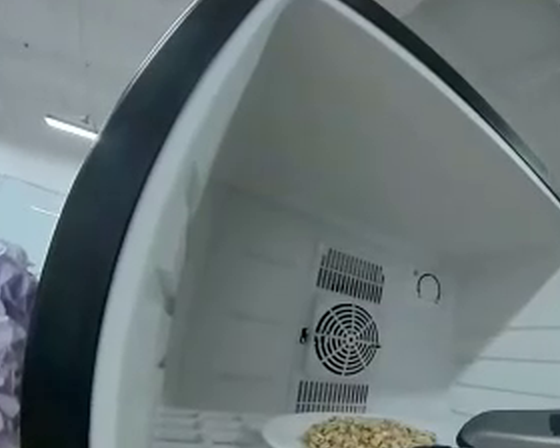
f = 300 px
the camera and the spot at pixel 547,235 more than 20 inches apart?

no

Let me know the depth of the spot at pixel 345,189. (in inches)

The camera is 11.3 inches from the spot at pixel 345,189.

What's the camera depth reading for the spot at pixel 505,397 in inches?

About 9.2 inches.

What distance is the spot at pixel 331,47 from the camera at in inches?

Around 6.5 inches.

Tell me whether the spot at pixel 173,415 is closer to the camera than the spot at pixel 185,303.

yes

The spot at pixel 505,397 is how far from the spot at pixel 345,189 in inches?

Roughly 11.7 inches.

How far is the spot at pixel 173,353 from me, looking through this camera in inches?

The depth is 10.3 inches.

